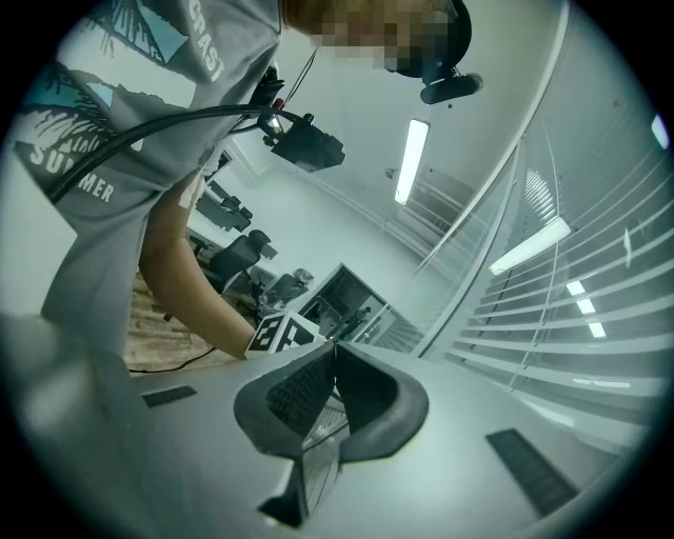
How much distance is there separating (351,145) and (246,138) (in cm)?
324.4

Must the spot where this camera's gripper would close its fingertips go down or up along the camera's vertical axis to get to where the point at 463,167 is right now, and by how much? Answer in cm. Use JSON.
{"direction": "up", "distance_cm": 162.3}

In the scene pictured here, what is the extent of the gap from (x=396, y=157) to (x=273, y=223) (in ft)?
10.493

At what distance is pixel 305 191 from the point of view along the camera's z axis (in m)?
4.075

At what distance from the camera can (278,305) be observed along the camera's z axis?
2.339m

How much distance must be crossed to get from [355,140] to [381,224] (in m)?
1.860

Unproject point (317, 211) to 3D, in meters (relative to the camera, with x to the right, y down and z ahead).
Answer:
(-0.508, -1.411, 3.840)

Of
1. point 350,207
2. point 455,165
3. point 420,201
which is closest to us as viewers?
point 455,165

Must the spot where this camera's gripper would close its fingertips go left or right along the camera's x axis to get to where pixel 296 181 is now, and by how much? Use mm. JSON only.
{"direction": "left", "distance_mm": 1194}

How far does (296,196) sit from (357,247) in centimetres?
225.4

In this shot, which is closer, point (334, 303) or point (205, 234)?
point (205, 234)

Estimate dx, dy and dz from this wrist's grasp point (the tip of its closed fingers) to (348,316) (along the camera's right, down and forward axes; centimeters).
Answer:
(21.1, 92.4, 297.8)

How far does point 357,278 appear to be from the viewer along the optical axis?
3277 millimetres

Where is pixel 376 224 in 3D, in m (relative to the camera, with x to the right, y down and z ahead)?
(0.895, -0.988, 3.559)

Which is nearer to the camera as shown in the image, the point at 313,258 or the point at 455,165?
the point at 455,165

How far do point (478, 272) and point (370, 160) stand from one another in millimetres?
3499

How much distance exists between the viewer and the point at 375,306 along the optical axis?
3116 mm

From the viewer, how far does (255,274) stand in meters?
2.354

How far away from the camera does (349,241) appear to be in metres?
3.517

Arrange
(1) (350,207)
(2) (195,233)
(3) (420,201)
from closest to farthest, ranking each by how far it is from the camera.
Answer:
(2) (195,233), (3) (420,201), (1) (350,207)

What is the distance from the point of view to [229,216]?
2116 millimetres

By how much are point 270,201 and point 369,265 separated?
3.245m

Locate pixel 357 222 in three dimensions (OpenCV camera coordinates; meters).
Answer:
(0.461, -1.048, 3.629)

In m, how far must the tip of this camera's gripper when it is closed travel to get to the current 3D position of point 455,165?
3.125

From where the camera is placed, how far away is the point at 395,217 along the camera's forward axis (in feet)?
11.091

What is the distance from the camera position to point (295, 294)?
7.990ft
